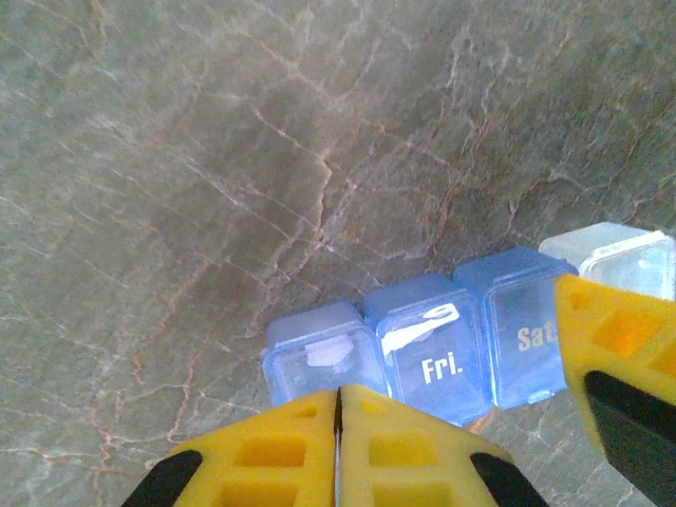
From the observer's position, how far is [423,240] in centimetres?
12.3

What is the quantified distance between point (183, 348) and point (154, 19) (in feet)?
0.278

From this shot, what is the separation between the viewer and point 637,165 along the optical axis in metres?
0.128

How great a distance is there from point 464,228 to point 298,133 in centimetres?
5.6

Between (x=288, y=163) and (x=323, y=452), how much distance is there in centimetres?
7.2

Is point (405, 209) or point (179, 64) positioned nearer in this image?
point (179, 64)

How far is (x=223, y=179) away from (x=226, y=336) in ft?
0.148

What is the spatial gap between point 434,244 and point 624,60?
7.5 cm

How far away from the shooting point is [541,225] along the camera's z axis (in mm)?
128

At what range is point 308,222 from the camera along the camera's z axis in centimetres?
11.5

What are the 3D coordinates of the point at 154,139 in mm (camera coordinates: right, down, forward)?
(-44, -28, 103)

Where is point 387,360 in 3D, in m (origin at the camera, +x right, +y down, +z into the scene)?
(0.015, 0.029, 0.112)

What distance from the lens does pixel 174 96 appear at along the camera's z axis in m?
0.101

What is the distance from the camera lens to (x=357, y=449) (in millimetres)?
64

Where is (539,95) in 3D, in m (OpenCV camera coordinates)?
(0.058, -0.045, 0.117)

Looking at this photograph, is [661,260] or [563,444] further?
[563,444]

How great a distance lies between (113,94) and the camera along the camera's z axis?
98 mm

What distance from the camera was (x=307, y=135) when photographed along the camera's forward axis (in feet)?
0.357

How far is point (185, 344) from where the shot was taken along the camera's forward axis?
11.9cm

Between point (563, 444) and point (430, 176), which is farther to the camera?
point (563, 444)

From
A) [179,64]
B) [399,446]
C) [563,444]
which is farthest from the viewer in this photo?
[563,444]

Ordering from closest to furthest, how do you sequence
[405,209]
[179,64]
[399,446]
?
[399,446] < [179,64] < [405,209]

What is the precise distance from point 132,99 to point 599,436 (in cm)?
13.1
